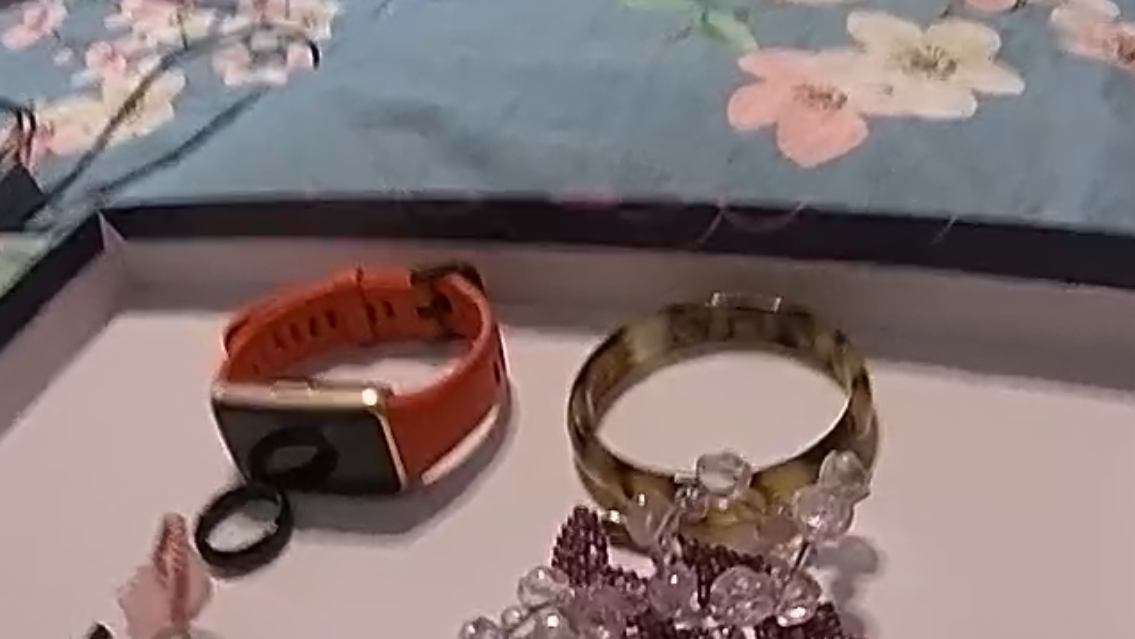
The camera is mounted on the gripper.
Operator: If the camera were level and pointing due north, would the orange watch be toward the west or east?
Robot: west
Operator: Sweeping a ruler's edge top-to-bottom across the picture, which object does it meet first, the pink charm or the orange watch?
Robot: the orange watch
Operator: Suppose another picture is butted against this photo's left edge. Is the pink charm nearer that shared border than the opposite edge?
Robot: yes
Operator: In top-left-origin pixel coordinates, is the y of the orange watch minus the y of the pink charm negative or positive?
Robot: negative
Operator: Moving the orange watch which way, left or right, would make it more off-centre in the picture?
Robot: left
